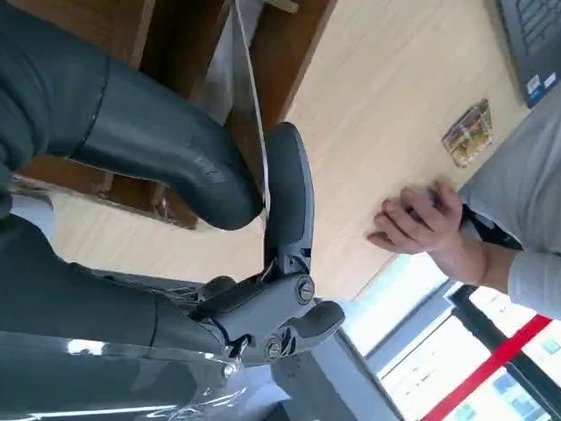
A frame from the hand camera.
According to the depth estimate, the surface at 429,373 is 352.3 centimeters from the camera.
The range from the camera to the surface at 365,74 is 35.6 centimeters.
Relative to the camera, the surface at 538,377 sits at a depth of 275.7 centimeters.
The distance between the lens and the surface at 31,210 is 24.8 centimeters.
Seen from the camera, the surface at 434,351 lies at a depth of 352.9 centimeters.
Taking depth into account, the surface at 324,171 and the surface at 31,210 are 27.1 centimeters apart.
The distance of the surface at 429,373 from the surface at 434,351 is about 20.9 centimeters.
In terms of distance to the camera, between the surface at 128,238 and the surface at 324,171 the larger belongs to the surface at 324,171.
